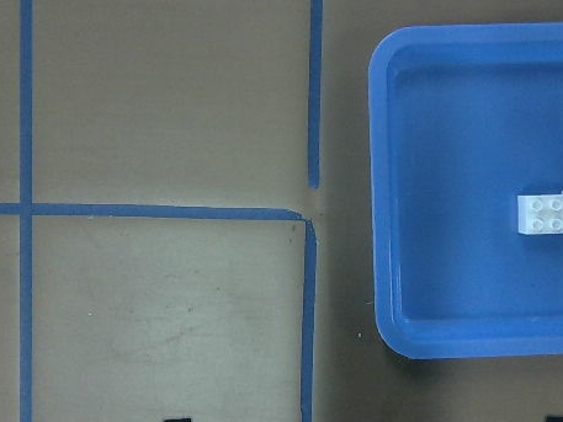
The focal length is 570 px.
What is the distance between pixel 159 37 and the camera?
1.598ft

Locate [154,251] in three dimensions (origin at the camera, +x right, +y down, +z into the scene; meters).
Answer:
(-0.107, 0.035, 0.496)

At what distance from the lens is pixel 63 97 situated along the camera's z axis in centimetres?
49.5

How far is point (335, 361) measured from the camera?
1.609 feet

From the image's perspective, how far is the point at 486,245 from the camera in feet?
1.566

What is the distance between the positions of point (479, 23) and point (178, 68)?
0.839 ft

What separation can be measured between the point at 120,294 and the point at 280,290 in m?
0.136

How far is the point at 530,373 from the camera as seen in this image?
47.9cm

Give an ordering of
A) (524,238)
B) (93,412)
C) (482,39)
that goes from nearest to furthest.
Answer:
(482,39) < (524,238) < (93,412)

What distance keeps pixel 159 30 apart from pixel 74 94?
8.9 centimetres

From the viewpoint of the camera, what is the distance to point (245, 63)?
48.4 centimetres

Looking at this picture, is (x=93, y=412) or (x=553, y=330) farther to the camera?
(x=93, y=412)

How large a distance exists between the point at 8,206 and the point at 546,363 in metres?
0.480

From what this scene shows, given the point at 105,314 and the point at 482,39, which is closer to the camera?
the point at 482,39

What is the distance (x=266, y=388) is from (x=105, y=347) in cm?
14.3

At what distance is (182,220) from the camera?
1.618ft

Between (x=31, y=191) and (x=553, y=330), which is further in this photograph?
(x=31, y=191)

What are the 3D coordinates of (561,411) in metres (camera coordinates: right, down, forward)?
(0.244, 0.176, 0.479)

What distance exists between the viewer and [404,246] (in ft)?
1.579

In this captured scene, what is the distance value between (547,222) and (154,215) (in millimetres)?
327

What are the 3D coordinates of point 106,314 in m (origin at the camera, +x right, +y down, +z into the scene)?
(-0.149, 0.089, 0.501)

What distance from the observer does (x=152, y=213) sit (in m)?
0.494

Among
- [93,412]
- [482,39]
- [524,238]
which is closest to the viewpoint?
[482,39]
